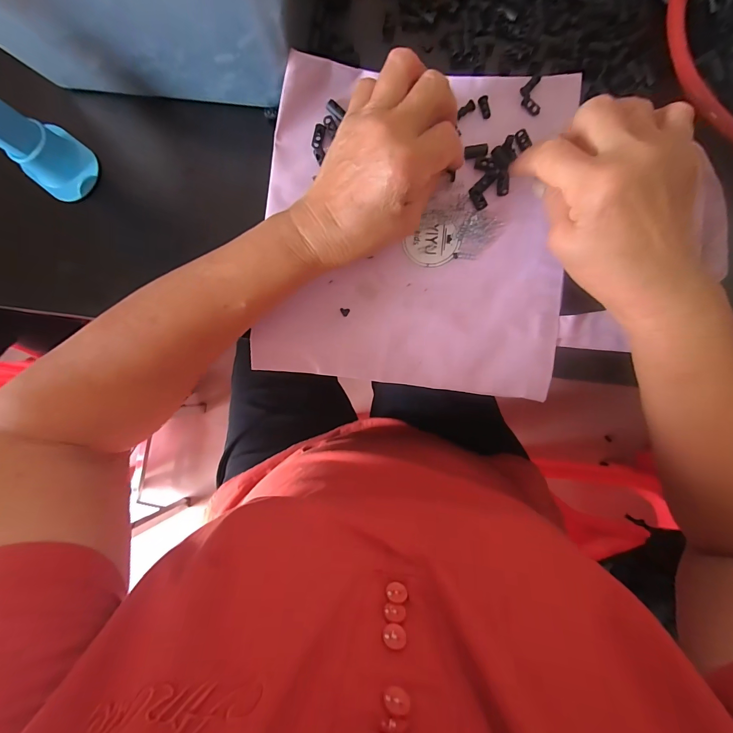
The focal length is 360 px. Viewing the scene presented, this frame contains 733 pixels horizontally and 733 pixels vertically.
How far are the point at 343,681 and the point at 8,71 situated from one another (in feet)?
1.938

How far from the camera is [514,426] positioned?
1.112 meters

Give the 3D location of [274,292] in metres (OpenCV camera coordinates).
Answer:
(-0.063, -0.050, 0.245)

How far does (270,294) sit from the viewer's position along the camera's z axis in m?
0.245

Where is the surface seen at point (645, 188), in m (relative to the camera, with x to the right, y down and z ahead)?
(0.151, -0.096, 0.195)

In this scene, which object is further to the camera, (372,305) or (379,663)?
(372,305)

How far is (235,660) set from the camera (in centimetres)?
16.9

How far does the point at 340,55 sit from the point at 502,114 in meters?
0.153

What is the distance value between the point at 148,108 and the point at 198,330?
307 mm

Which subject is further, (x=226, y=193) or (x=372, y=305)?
(x=226, y=193)

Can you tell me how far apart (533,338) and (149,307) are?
0.274 metres

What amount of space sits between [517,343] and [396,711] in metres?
0.234

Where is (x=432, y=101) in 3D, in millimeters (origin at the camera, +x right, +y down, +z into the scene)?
(41, -165, 225)

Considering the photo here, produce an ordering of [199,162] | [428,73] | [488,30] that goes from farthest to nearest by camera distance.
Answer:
[199,162]
[488,30]
[428,73]

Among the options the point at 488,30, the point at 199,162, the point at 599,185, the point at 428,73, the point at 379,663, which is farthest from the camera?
the point at 199,162

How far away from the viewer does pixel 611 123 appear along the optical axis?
0.207 m

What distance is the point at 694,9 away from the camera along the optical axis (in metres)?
0.272

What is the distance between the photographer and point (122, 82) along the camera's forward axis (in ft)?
1.054

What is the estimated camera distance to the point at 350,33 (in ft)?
1.057

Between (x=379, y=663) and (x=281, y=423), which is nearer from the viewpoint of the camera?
(x=379, y=663)

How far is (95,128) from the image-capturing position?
0.368m

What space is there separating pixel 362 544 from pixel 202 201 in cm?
43.3

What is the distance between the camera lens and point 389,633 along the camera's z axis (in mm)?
189
